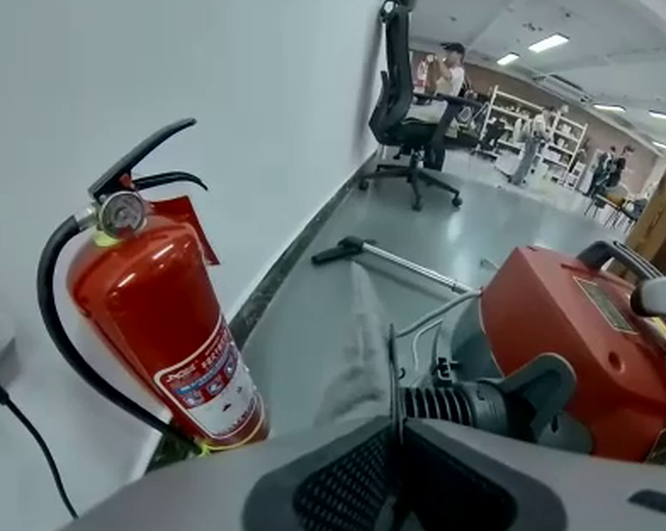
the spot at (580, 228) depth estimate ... 182.4 cm
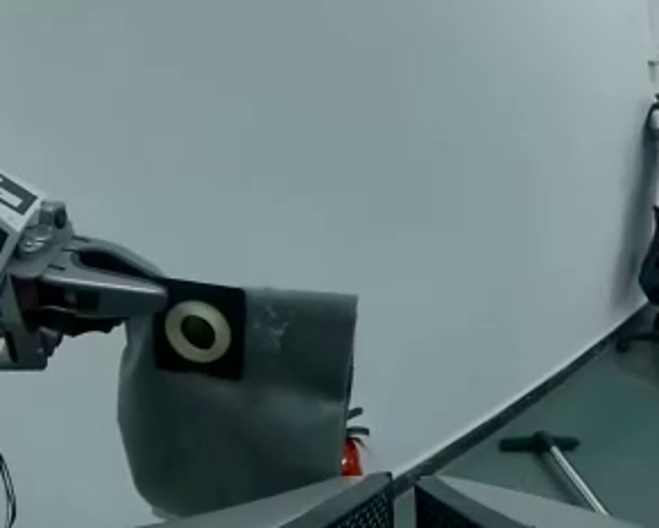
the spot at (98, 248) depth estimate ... 29.5 cm
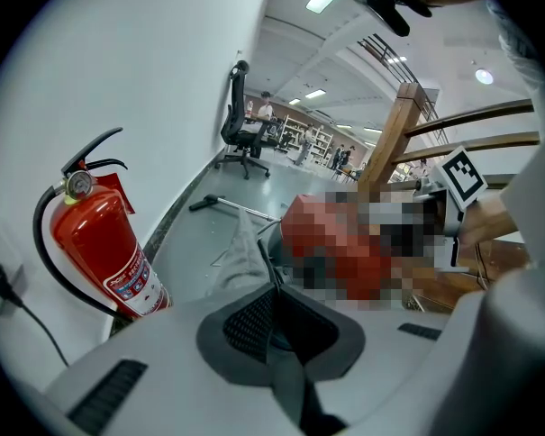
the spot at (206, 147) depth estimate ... 106.0 cm
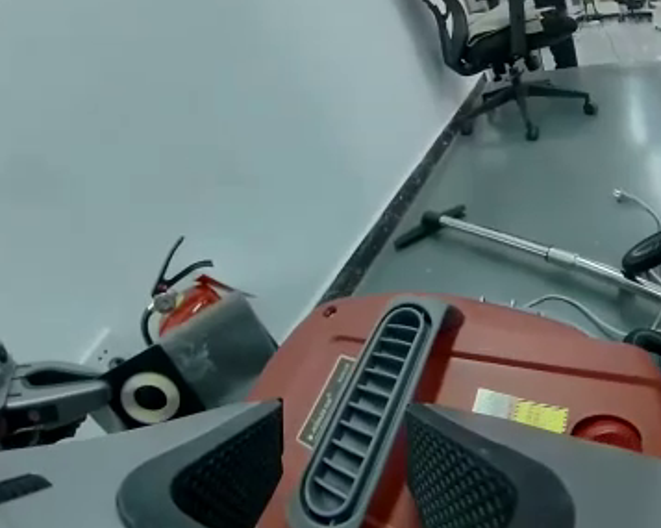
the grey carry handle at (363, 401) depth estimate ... 11.4 cm
